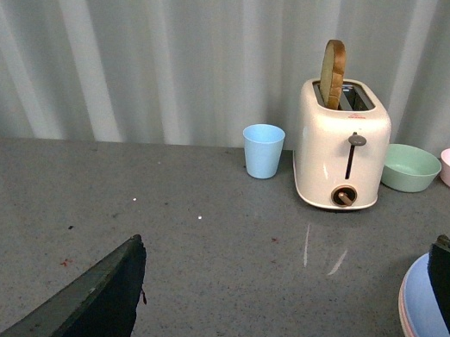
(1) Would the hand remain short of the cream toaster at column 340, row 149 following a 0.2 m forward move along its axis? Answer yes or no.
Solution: yes
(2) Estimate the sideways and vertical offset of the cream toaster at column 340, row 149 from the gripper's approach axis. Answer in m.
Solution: The sideways and vertical offset from the gripper's axis to the cream toaster at column 340, row 149 is 0.116 m to the right and 0.149 m down.
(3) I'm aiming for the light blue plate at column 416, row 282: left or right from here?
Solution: I'd say right.
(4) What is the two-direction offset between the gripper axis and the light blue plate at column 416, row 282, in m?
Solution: Move 0.190 m to the right and 0.253 m down.
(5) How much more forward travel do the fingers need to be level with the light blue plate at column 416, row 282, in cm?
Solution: 21.9 cm along the approach axis.
